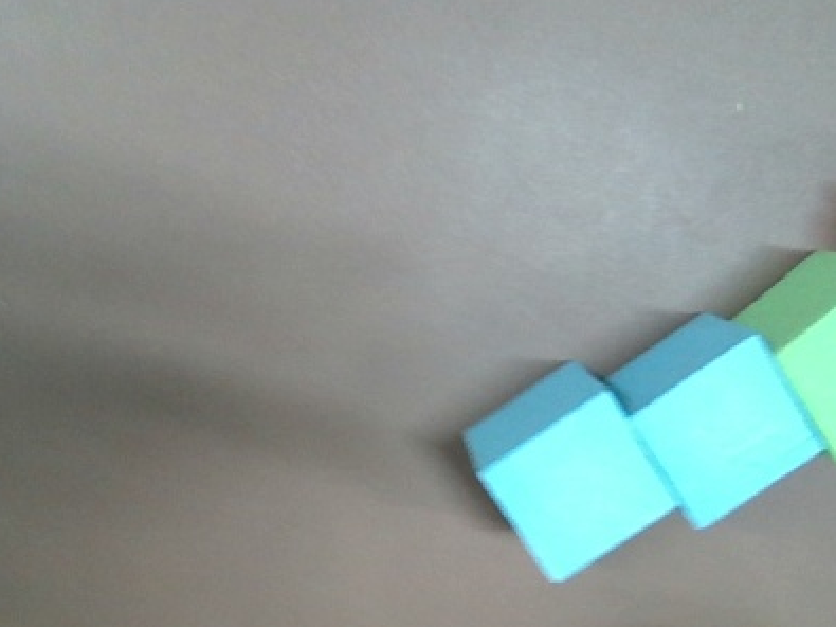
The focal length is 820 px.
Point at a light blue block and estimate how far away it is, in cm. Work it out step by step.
Position in the image: (564, 462)
Edges: (519, 397), (618, 545)
Size in the image = √((618 − 519)² + (545 − 397)²) = 178 px
Actual size ≈ 7.5 cm
Distance from the camera = focal length × actual size / size in the image = 820 × 7.5 / 178 = 34.6 cm
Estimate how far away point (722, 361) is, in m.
0.320
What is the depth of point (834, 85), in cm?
35.3
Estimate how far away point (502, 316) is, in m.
0.368
